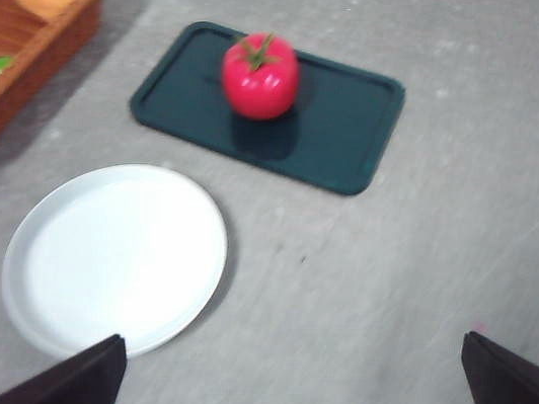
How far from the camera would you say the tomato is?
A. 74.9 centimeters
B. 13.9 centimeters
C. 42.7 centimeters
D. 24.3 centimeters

C

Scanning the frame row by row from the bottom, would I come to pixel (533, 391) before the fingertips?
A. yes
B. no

A

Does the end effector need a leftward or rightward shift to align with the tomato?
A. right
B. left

B

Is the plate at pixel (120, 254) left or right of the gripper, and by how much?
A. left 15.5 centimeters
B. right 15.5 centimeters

A

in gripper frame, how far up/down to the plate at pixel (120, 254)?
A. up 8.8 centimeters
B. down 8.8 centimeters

B

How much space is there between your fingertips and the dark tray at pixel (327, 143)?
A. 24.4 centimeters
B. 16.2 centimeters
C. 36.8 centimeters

C

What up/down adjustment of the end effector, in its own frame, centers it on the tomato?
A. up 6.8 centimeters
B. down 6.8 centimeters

A

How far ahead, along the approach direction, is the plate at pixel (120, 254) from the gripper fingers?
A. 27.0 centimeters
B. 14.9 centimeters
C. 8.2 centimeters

A

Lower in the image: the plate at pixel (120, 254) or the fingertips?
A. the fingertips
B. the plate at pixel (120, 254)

A

